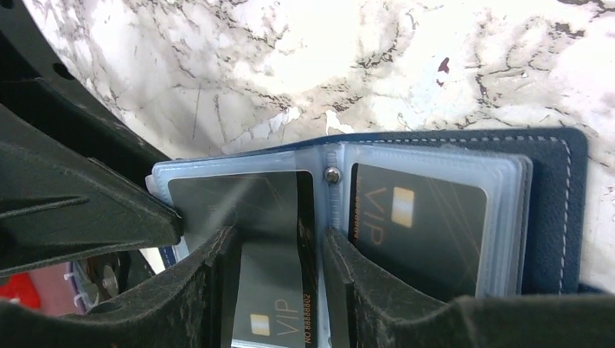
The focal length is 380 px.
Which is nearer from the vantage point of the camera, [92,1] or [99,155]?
[99,155]

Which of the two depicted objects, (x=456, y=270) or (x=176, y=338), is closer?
(x=176, y=338)

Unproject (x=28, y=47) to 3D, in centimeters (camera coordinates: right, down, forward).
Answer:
(-11.0, -5.0, 14.5)

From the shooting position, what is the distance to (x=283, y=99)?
0.16 meters

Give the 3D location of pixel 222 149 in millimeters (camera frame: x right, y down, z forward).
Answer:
(-45, -13, 198)

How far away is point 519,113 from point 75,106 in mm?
157

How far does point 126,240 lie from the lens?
0.14 metres

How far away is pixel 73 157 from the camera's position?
12.9cm

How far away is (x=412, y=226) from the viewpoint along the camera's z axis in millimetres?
113

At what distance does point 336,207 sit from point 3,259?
13.0cm

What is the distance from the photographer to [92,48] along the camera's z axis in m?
0.30

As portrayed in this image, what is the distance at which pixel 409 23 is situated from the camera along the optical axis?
0.400 feet

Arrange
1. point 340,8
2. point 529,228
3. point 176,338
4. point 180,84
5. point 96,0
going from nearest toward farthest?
point 176,338
point 529,228
point 340,8
point 180,84
point 96,0

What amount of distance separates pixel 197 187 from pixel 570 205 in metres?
0.11

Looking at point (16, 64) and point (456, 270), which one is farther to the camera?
point (16, 64)

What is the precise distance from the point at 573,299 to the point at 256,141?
15.5 centimetres

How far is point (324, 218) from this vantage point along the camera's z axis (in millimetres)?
142

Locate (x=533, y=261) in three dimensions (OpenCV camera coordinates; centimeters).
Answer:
(6.1, 2.3, 10.1)

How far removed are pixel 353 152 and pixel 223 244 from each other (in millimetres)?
55

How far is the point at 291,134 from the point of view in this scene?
163 mm

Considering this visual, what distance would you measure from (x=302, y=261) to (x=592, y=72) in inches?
4.09

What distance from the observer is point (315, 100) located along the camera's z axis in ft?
0.50

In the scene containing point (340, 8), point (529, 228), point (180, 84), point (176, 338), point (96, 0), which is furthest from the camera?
point (96, 0)
